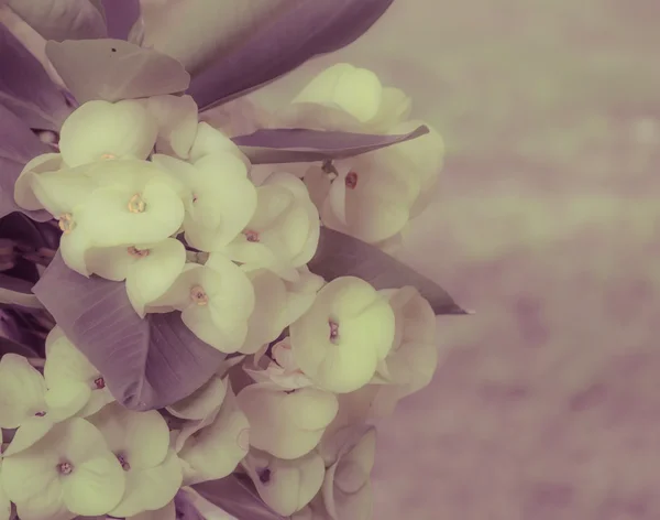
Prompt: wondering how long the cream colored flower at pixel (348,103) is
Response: 0.034 m.

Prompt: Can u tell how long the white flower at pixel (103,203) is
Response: 0.038 m.

